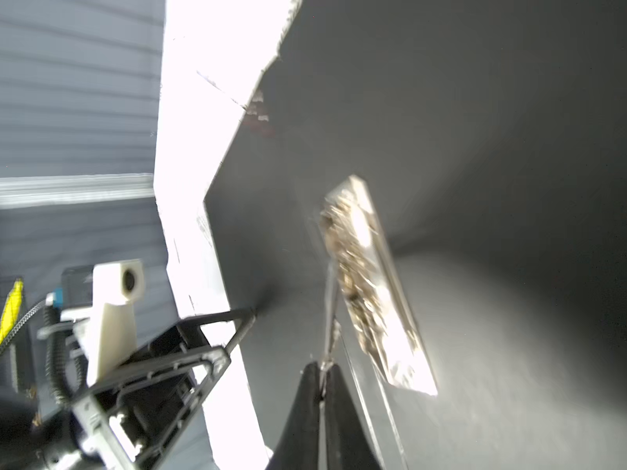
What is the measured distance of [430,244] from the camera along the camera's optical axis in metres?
0.109

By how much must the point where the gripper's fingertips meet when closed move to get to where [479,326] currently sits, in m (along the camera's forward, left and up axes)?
(0.002, -0.060, 0.016)

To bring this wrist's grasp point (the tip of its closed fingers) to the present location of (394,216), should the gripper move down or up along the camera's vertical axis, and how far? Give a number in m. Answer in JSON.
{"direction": "up", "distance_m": 0.057}

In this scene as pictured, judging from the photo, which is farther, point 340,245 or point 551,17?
point 340,245

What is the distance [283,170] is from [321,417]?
152mm

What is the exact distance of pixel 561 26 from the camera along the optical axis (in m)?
0.068

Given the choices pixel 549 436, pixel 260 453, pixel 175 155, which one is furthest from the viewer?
pixel 175 155

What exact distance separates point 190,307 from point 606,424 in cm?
65.8

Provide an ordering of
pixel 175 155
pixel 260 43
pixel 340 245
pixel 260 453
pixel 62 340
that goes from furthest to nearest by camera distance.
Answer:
pixel 175 155, pixel 260 453, pixel 62 340, pixel 260 43, pixel 340 245

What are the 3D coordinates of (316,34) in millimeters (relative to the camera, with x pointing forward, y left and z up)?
(145, -2, 105)

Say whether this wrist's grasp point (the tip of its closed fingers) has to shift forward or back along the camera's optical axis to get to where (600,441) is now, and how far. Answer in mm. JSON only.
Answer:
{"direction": "back", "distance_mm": 21}

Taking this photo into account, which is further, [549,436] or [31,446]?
[31,446]

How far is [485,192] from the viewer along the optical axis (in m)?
0.089

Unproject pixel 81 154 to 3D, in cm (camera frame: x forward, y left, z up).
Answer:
(65.3, 55.2, 18.2)

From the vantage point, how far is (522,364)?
0.289 ft

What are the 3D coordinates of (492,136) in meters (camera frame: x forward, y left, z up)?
(0.084, -0.059, 0.031)

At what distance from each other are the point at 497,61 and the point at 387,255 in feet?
0.265

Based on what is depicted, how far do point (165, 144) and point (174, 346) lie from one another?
1.380ft

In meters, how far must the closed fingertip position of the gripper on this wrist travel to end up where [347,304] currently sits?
0.066

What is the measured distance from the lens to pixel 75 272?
0.727 ft

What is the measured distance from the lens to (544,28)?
0.231ft

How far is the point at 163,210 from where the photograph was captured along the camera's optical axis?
0.722 metres

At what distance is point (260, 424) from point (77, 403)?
0.212 meters

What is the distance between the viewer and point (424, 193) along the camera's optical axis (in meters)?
0.106

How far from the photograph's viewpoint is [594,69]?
0.064 metres

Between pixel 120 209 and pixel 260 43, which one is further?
pixel 120 209

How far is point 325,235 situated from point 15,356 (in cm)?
66.2
